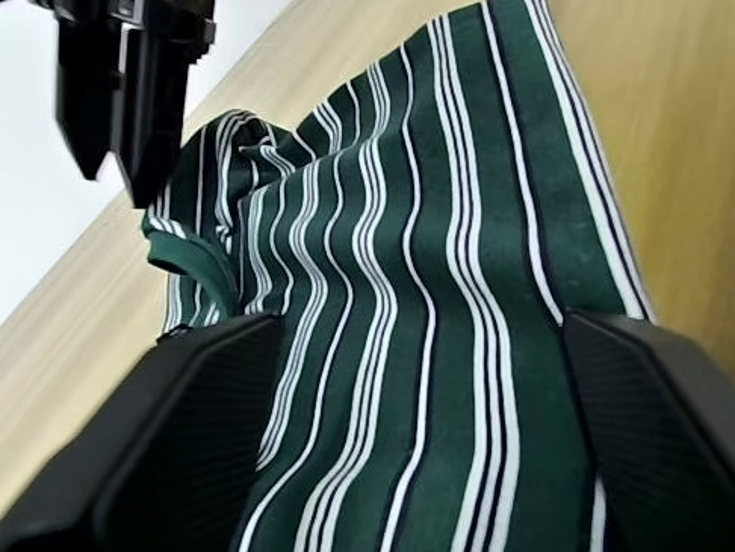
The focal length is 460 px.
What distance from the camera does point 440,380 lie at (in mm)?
125

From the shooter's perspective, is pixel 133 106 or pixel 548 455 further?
pixel 133 106

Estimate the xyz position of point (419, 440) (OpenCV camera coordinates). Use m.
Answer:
(0.014, 0.044, 0.118)

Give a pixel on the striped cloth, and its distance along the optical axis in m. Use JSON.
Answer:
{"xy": [421, 368], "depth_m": 0.132}

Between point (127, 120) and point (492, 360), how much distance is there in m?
0.204

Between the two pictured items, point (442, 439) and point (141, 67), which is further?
point (141, 67)

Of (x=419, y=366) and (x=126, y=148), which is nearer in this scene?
(x=419, y=366)

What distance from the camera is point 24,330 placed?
0.515 metres

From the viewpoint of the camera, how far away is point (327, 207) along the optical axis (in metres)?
0.215

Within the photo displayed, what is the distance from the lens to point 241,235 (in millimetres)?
251

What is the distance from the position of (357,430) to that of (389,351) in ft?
0.087

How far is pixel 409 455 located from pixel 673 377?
73 mm

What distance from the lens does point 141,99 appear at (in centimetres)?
22.1

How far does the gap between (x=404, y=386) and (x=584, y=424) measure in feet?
0.183

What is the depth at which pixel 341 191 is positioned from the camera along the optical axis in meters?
0.217

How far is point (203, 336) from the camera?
0.250 feet

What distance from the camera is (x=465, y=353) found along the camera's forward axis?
0.414ft

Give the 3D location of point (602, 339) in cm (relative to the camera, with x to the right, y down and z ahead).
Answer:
(4.1, 1.1, 7.8)
